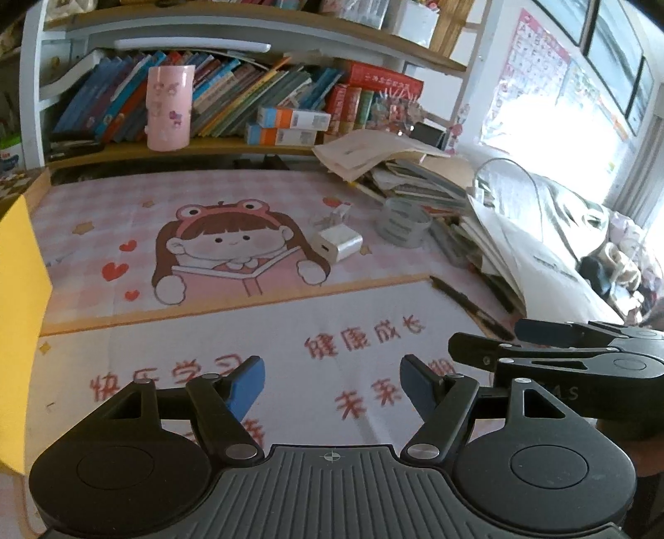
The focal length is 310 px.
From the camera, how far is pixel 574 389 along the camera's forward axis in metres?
0.09

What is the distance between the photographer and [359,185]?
23.12 inches

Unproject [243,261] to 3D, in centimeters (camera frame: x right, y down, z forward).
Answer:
(-10.5, -2.9, 35.0)

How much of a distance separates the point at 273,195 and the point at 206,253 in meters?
0.19

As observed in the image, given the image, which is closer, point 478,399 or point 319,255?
point 478,399

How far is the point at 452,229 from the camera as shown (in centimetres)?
50.6

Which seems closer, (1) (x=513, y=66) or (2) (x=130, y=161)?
(2) (x=130, y=161)

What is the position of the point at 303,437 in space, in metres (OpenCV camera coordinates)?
(-0.023, 0.114, 0.212)

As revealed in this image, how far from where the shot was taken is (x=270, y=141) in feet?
1.88

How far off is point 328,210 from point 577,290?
1.464 ft

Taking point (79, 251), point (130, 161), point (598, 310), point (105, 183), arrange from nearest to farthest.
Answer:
point (79, 251) → point (598, 310) → point (105, 183) → point (130, 161)

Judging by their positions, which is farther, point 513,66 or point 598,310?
point 513,66

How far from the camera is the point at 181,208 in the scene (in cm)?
40.6

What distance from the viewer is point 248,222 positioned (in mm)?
413

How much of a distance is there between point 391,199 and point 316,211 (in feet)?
0.40

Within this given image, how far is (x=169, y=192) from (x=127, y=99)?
255mm

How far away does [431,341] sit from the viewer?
321 millimetres

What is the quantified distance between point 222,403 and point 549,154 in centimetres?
181.0

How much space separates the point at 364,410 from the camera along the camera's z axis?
0.24 metres

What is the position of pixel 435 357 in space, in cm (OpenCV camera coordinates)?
(10.5, 7.4, 30.3)

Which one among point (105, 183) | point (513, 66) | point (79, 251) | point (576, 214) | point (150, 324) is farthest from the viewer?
point (576, 214)

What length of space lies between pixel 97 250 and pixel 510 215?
1.21m

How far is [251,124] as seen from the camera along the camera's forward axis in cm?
54.7
